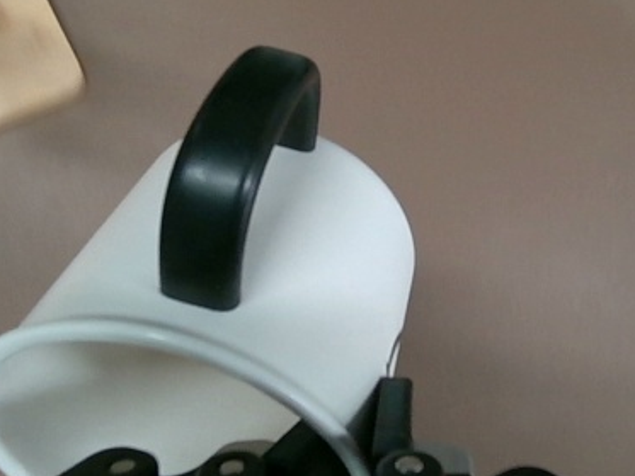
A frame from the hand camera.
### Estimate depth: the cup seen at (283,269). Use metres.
About 0.151 metres.

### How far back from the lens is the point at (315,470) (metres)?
It's roughly 0.129 metres from the lens.

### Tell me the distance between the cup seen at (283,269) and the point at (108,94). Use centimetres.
About 33.0 centimetres, straight-line.

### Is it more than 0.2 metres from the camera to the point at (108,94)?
yes

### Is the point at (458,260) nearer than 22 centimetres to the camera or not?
no

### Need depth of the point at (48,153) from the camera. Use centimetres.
Depth: 43.2 centimetres.

